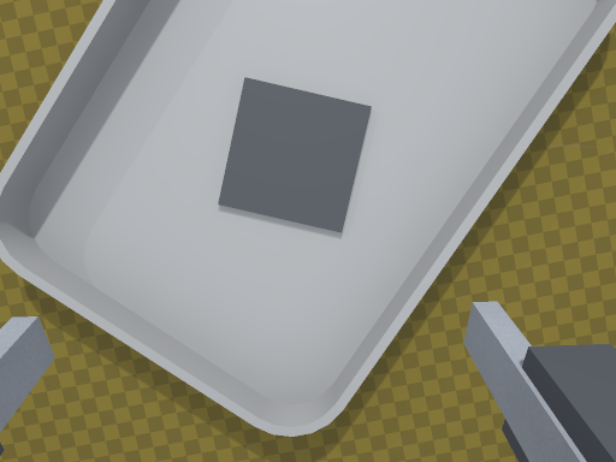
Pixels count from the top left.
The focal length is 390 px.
the spot at (267, 126) separation from fingertips: 11.7 cm
the tile at pixel (294, 154) distance from fingertips: 11.0 cm
Vertical direction from the gripper's centerline to the spot at (61, 339) in wrist view: down
the tray at pixel (255, 278) lateral offset from the gripper axis: 1.1 cm to the left
